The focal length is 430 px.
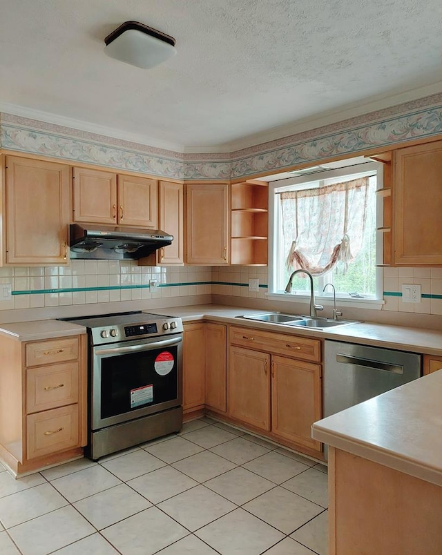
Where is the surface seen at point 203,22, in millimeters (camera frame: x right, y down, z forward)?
(-80, -1161, 1946)

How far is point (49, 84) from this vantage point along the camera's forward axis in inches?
104

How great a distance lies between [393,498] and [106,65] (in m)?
2.41

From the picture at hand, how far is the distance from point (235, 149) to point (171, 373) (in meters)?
2.08

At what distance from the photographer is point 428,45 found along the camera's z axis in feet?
7.09

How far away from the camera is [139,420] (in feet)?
10.6

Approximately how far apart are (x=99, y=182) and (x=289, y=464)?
2548 millimetres

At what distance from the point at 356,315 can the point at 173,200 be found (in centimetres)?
189

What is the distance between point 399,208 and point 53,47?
2.21 m

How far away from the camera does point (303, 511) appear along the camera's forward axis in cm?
238

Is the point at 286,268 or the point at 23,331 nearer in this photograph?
the point at 23,331

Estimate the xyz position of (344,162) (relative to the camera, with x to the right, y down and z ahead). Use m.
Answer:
(0.96, -0.89, 3.30)

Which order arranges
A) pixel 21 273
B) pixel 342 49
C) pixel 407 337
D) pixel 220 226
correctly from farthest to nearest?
pixel 220 226
pixel 21 273
pixel 407 337
pixel 342 49

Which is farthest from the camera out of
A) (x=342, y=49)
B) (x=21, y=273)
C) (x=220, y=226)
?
(x=220, y=226)

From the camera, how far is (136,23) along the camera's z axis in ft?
6.39

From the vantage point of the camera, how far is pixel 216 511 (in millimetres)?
2383

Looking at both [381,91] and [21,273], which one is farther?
[21,273]

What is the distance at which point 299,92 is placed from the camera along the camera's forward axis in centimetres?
276

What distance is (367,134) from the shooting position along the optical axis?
2.94 metres

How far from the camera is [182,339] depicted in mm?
3545

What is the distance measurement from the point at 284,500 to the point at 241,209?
2.46 metres

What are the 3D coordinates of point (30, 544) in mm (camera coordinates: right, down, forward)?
(-932, 1311, 2096)

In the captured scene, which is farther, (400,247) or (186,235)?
(186,235)
